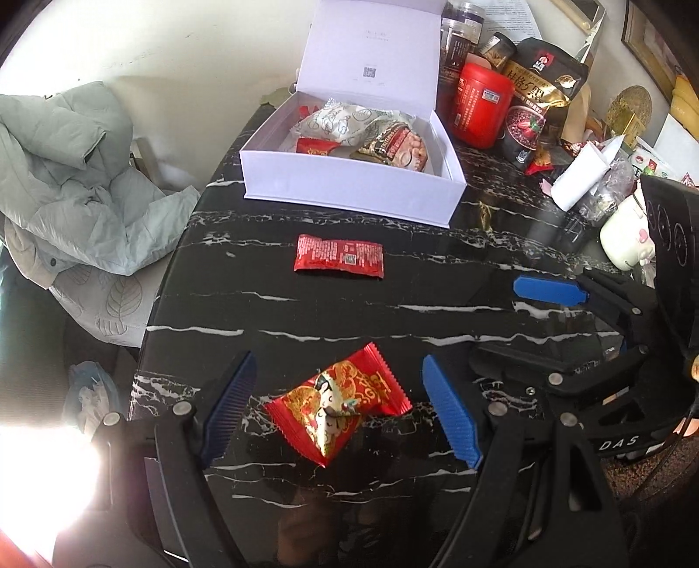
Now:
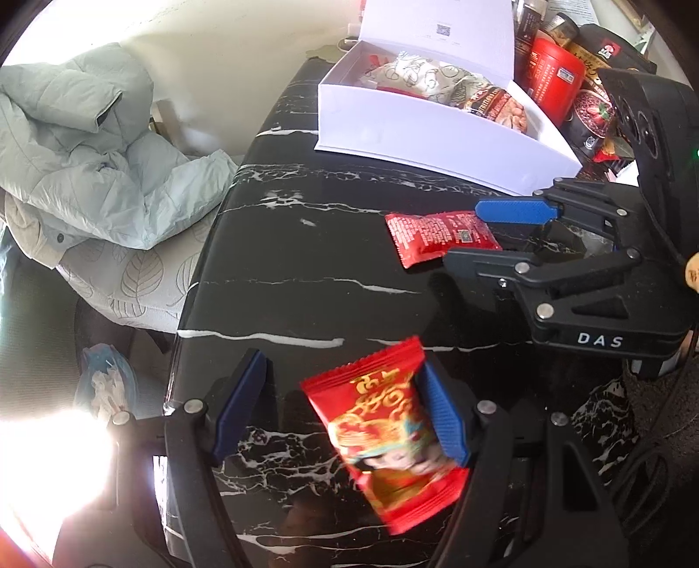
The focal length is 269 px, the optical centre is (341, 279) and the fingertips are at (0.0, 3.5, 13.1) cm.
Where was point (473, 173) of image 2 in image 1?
[365, 206]
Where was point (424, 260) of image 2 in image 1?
[307, 268]
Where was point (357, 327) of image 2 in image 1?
[252, 322]
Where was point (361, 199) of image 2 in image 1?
[269, 236]
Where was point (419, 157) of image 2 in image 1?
[319, 198]
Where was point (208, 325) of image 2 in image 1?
[165, 323]
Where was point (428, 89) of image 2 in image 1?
[340, 135]
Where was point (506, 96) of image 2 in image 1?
[406, 132]
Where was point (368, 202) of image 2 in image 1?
[273, 237]
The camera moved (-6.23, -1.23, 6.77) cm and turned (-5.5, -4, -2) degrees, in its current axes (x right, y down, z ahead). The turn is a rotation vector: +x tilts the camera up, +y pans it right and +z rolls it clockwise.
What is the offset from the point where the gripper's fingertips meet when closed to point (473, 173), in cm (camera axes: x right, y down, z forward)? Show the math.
Same point in image 1: (365, 206)
Lens distortion: too large to triangulate
Estimated depth ≈ 18.8 cm
Right of the camera ≈ 10.8 cm
Down from the camera ≈ -8.7 cm
Offset = (right, down, depth) - fingertips = (10.8, -8.7, 18.8) - (0.0, 3.5, 13.1) = (10.8, -12.2, 5.7) cm
If I closed now, would that point be between the fingertips? no
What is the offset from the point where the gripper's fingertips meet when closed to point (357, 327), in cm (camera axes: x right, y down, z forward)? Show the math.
Same point in image 1: (252, 322)
Lens distortion: small
With the camera's turn undone = (252, 322) rotated by (5.5, 4, 2) degrees = (272, 293)
Disparity in x = 272 - 357 = -85 px
Pixels from centre = 272 - 341 = -69 px
Depth = (focal length * move right - pixels from centre * move ahead) / disparity = (269 * (-6.23) - (-69) * 6.77) / (-85) = (-1675.87 - (-467.13)) / (-85) = -1208.74 / (-85) = 14.2 cm
Right of the camera = (x - centre x) * depth / focal length = (357 - 341) * 14.2 / 269 = 0.8 cm
Down from the camera = (y - centre y) * depth / focal length = (327 - 279) * 14.2 / 269 = 2.5 cm
Offset = (right, down, depth) - fingertips = (0.8, 2.5, 14.2) - (0.0, 3.5, 13.1) = (0.8, -1.0, 1.1) cm
If I closed now, would that point be between the fingertips? maybe
